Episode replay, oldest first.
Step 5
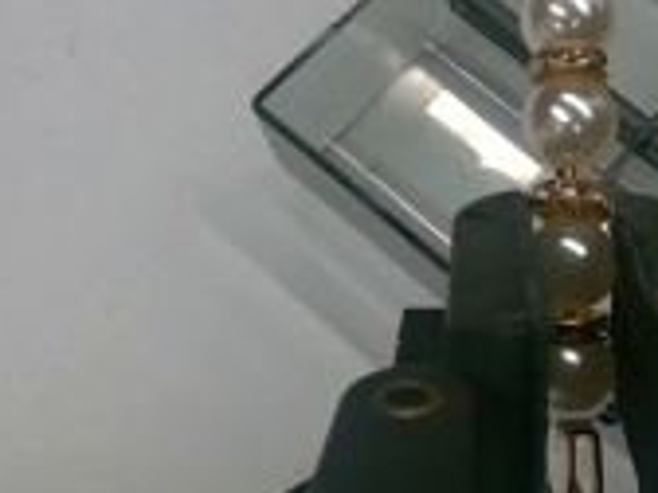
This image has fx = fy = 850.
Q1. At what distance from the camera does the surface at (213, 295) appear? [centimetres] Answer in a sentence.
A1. It's 20.8cm away.

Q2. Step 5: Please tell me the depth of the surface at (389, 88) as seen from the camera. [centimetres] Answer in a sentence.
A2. It's 21.7cm away.

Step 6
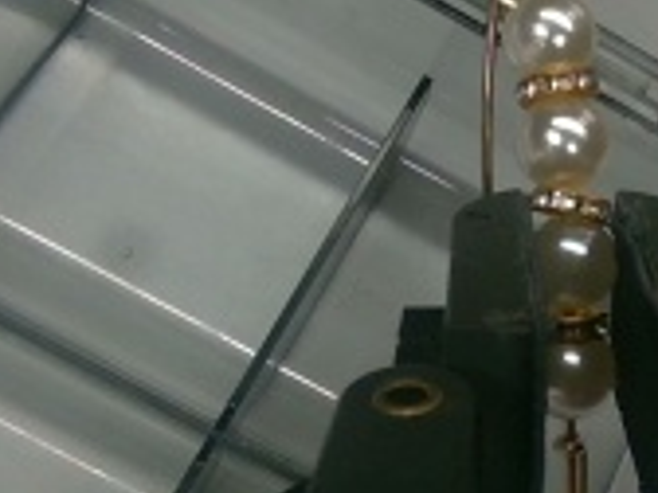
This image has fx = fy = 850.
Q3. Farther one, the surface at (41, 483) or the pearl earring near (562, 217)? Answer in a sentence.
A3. The surface at (41, 483) is more distant.

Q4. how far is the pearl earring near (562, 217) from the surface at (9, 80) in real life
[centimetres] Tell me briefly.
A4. ~9.4cm

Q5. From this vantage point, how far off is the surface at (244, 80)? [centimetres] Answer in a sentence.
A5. The surface at (244, 80) sits about 15.2cm away.

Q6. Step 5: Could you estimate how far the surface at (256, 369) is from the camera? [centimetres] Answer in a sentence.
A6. It's 20.2cm away.

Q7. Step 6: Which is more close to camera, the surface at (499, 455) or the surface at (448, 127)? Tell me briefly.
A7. The surface at (499, 455), it seems.

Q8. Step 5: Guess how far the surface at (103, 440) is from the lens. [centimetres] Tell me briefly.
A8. 20.1cm, roughly.

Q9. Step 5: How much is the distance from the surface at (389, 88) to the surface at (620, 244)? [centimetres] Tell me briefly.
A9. About 13.1cm, straight-line.

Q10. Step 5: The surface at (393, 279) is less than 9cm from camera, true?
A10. No.

